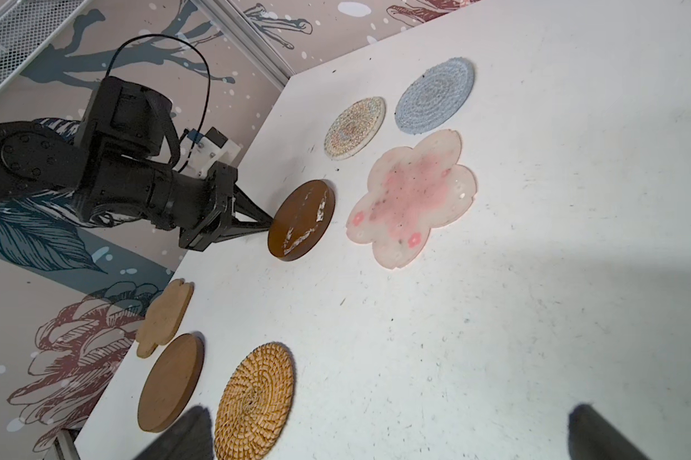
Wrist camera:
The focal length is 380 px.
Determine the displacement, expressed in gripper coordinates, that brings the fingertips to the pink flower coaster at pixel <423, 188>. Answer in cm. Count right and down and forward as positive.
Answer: 3.8, 6.8, 29.0
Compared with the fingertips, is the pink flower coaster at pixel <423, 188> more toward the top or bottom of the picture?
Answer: top
